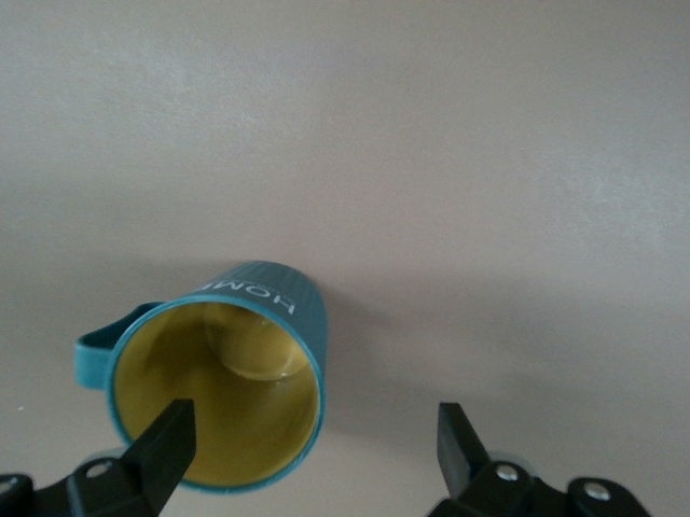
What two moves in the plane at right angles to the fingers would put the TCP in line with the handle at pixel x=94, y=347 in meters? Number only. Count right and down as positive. -0.097, -0.021
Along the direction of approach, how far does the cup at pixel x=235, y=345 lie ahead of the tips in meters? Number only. 0.092
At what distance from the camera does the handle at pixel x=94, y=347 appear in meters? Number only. 0.175
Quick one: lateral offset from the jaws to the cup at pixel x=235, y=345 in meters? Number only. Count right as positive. -0.057
